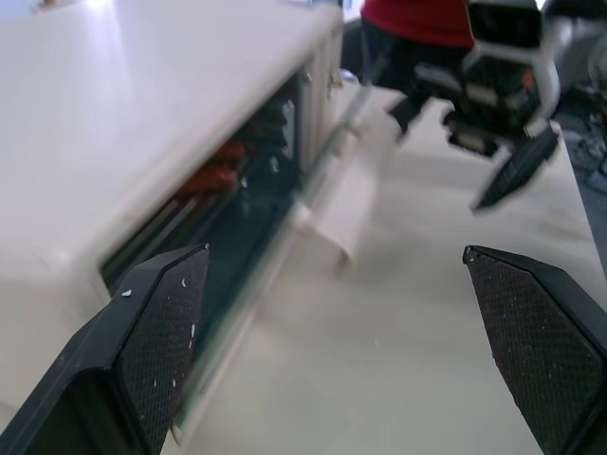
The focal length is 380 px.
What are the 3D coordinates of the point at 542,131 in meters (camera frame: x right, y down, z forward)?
(0.153, -0.063, 0.240)

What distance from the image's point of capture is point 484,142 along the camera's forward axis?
27.4 cm

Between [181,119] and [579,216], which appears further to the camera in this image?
[579,216]

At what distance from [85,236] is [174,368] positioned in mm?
60

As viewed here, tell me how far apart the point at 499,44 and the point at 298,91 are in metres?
0.147

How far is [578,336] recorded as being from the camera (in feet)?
0.203

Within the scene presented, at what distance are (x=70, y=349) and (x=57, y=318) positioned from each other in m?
0.070

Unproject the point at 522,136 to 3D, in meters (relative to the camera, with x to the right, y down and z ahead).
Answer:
(0.143, -0.060, 0.246)

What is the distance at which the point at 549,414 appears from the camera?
67 mm

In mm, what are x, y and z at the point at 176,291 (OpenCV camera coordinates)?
(-28, 14, 80)

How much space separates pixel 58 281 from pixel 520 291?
0.120 meters

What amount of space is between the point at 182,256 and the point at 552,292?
0.079m

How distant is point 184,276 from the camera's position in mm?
87

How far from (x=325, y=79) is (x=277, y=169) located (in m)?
0.095

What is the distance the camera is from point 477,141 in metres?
0.278

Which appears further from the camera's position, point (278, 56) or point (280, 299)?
point (280, 299)

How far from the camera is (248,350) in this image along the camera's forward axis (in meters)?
0.281

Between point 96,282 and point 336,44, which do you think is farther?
point 336,44

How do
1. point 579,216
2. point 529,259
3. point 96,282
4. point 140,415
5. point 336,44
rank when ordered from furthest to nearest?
point 579,216 > point 336,44 > point 96,282 > point 529,259 > point 140,415

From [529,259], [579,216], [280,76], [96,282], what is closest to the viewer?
[529,259]

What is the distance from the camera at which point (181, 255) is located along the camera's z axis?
0.090 m

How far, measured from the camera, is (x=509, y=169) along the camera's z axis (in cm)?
22.9

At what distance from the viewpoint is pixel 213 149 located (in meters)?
0.164
